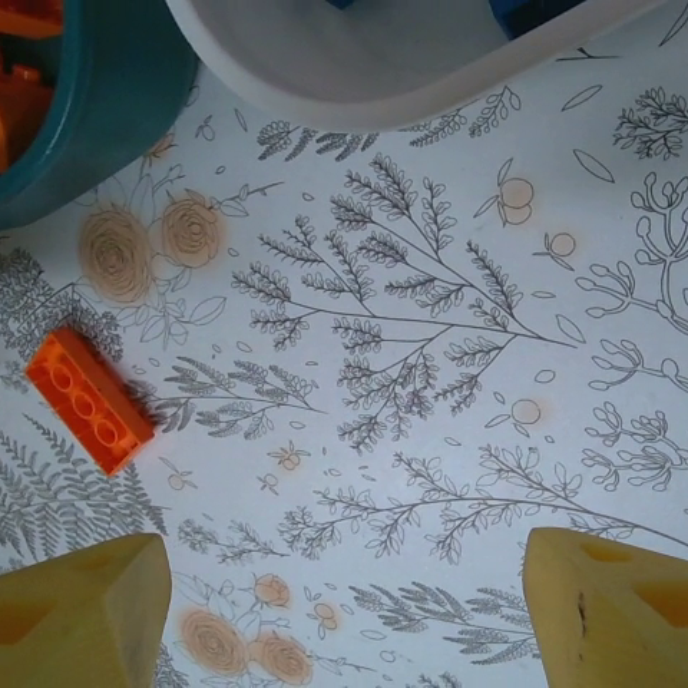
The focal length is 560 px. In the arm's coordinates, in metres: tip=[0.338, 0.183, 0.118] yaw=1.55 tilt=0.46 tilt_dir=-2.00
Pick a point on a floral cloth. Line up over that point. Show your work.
Floral cloth: at (432, 340)
Where the gripper would land: (473, 373)
Gap right in the picture ≈ -0.014 m
Gap up in the picture ≈ 0.010 m
Picture right, in the arm's axes = (cos(yaw), sin(yaw)) = (cos(1.55), sin(1.55)) = (0.021, 1.000)
Picture up, in the arm's axes = (-sin(yaw), cos(yaw)) = (-1.000, 0.021)
Move = gap right × picture right + gap up × picture up = -0.014 × (0.021, 1.000) + 0.010 × (-1.000, 0.021) = (-0.010, -0.014) m
Target = tip + move = (0.338, 0.183) + (-0.010, -0.014) = (0.328, 0.169) m
Distance to move = √((-0.010)² + (-0.014)²) = 0.017 m
Lined up before moving (within 0.02 m)? 0.017 < 0.02, so yes
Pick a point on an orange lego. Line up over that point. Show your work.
Orange lego: at (72, 379)
Where the gripper would land: (473, 373)
Gap right in the picture ≈ -0.173 m
Gap up in the picture ≈ -0.019 m
Picture right, in the arm's axes = (cos(yaw), sin(yaw)) = (cos(1.55), sin(1.55)) = (0.021, 1.000)
Picture up, in the arm's axes = (-sin(yaw), cos(yaw)) = (-1.000, 0.021)
Move = gap right × picture right + gap up × picture up = -0.173 × (0.021, 1.000) + (-0.019) × (-1.000, 0.021) = (0.015, -0.173) m
Target = tip + move = (0.338, 0.183) + (0.015, -0.173) = (0.353, 0.010) m
Distance to move = √(0.015² + (-0.173)²) = 0.174 m
Lined up before moving (within 0.02 m)? 0.174 ≥ 0.02, so no
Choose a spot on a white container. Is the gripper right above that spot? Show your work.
White container: at (374, 65)
Where the gripper would land: (473, 373)
Gap right in the picture ≈ -0.032 m
Gap up in the picture ≈ 0.095 m
Picture right, in the arm's axes = (cos(yaw), sin(yaw)) = (cos(1.55), sin(1.55)) = (0.021, 1.000)
Picture up, in the arm's axes = (-sin(yaw), cos(yaw)) = (-1.000, 0.021)
Move = gap right × picture right + gap up × picture up = -0.032 × (0.021, 1.000) + 0.095 × (-1.000, 0.021) = (-0.096, -0.030) m
Target = tip + move = (0.338, 0.183) + (-0.096, -0.030) = (0.242, 0.153) m
Distance to move = √((-0.096)² + (-0.030)²) = 0.101 m
Lined up (within 0.02 m)? 0.101 ≥ 0.02, so no
